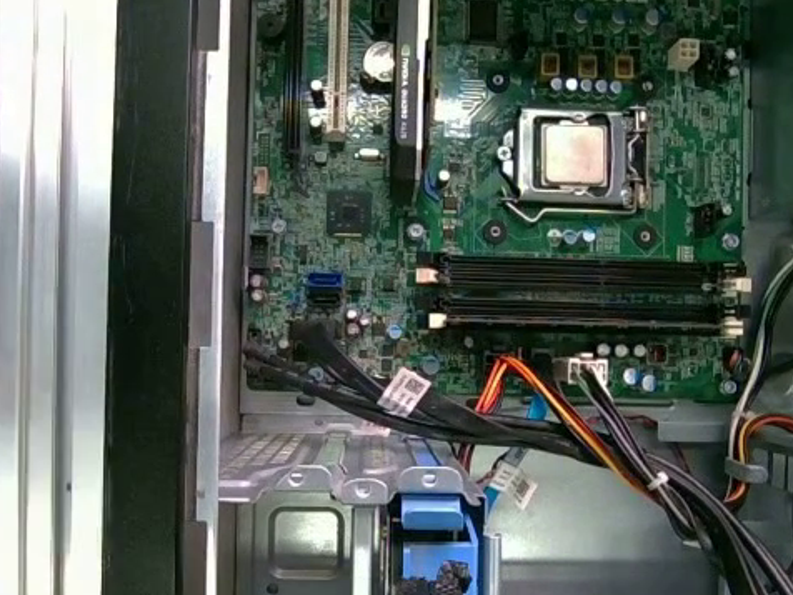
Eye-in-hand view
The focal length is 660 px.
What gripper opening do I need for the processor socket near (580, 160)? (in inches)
1.9 inches
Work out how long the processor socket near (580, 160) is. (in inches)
2.9 inches
